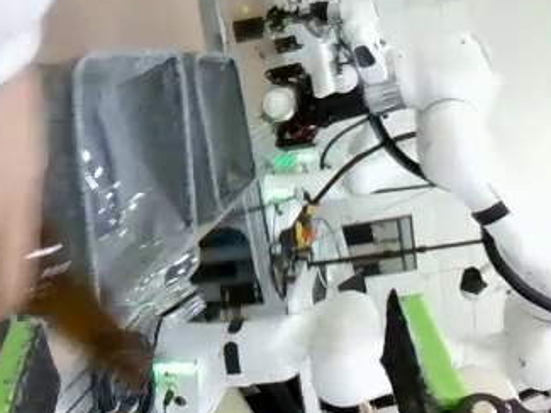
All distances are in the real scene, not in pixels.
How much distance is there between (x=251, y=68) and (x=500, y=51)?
5.211 ft

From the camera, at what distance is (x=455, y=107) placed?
0.788 meters

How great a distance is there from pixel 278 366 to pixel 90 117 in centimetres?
55.2

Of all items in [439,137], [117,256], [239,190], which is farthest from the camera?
[239,190]

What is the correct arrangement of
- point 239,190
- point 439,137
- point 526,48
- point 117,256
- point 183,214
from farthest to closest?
point 526,48 > point 239,190 > point 439,137 > point 183,214 > point 117,256

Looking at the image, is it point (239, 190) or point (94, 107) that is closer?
point (94, 107)

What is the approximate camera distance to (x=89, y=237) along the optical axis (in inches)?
16.73

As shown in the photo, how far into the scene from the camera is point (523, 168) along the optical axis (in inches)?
126.87

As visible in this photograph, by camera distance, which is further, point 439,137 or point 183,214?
point 439,137

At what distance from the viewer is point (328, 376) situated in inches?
37.79

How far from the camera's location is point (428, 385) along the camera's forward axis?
0.112 meters

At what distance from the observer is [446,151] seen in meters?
0.789

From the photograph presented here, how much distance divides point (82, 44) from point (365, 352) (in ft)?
2.029

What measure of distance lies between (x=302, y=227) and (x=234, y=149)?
55.47 inches

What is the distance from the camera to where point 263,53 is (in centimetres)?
242.6

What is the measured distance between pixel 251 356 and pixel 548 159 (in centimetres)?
272.5

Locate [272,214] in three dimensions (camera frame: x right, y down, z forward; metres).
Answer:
(-0.010, 0.027, 2.111)

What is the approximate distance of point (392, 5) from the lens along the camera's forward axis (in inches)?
121.56

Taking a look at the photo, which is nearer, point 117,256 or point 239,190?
point 117,256

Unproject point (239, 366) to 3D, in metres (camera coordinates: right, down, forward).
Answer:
(-0.055, 0.268, 1.004)

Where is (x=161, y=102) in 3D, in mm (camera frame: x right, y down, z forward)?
(-127, -118, 679)

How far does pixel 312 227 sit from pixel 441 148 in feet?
6.005

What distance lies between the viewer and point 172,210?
2.323ft
